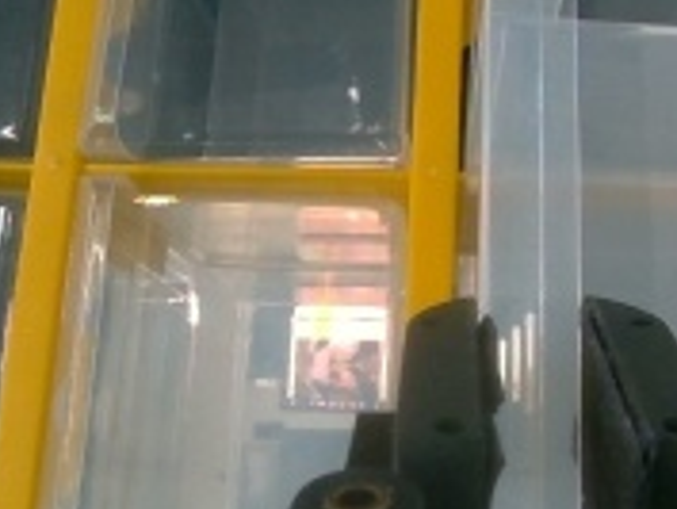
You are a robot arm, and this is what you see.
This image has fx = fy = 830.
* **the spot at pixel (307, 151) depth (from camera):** 22 centimeters
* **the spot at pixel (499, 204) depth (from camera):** 10 centimeters
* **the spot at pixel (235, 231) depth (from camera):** 22 centimeters
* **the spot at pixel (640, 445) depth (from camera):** 7 centimeters
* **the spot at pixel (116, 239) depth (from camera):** 22 centimeters
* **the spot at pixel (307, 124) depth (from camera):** 23 centimeters
